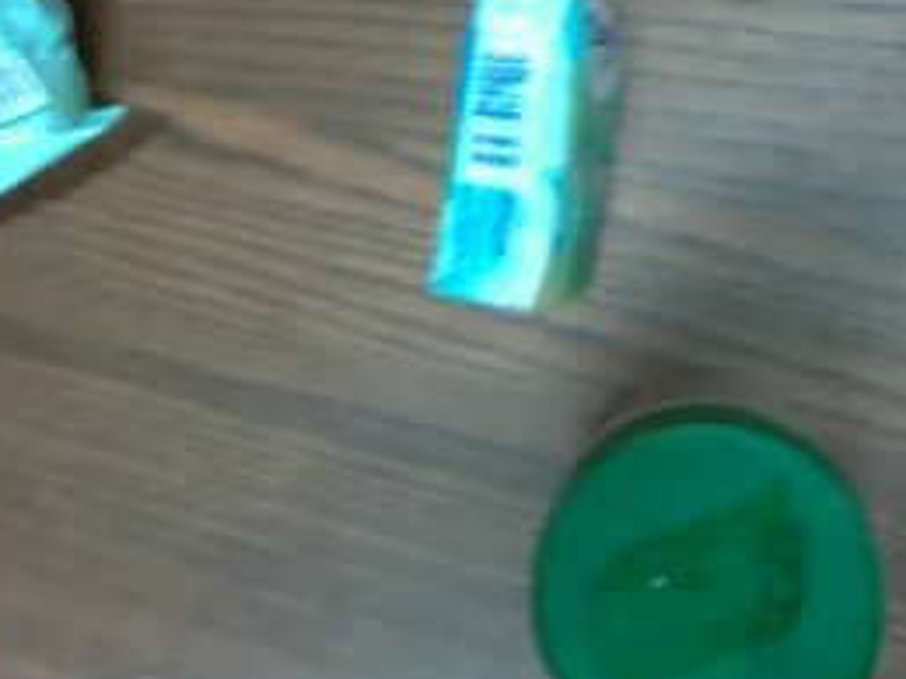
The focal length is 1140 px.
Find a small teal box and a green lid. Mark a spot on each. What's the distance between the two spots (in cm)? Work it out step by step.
Small teal box: pixel (543, 82), depth ≈ 24.5 cm
Green lid: pixel (704, 579), depth ≈ 20.7 cm
Offset in the image plane ≈ 10.0 cm
Depth offset = 24.5 − 20.7 = 3.8 cm
Total distance = √(offset in the image plane² + depth offset²) = √(10.0² + 3.8²) = 10.7 cm
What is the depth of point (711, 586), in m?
0.206
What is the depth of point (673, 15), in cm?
29.5
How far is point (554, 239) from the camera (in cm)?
25.0
